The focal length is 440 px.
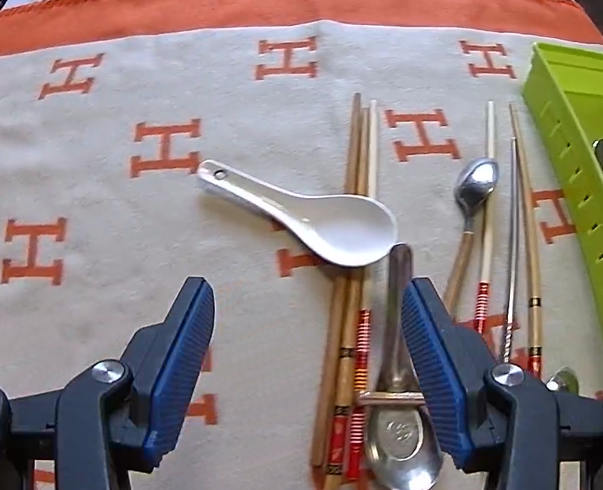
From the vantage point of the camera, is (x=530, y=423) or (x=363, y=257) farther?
(x=363, y=257)

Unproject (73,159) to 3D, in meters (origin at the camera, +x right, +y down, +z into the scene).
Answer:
(-0.155, -0.054, 0.266)

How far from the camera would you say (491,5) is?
36.8 centimetres

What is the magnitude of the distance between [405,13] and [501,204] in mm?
201

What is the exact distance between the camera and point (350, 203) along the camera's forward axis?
0.246 meters

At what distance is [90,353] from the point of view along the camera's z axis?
21.8 cm

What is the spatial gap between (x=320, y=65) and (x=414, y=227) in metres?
0.145

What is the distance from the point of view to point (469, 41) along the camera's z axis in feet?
1.113

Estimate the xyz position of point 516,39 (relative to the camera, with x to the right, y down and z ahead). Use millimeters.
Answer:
(206, -187, 348)

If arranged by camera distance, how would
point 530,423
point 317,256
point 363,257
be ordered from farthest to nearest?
point 317,256
point 363,257
point 530,423

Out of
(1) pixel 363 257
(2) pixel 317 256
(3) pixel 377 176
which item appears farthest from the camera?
(3) pixel 377 176

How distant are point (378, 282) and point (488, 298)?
0.068 m

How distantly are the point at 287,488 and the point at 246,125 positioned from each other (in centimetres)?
22.2

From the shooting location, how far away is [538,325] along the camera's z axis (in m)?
0.232

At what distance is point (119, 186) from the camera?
0.260m

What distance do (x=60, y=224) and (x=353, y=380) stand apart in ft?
0.641

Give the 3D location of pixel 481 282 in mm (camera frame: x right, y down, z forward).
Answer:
(105, 24, 244)

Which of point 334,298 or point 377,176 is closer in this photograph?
point 334,298

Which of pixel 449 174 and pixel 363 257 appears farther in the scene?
pixel 449 174

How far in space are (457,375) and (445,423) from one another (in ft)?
0.034

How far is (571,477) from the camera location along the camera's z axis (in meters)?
0.196

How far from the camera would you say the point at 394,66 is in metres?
0.318

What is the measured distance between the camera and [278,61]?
1.022ft
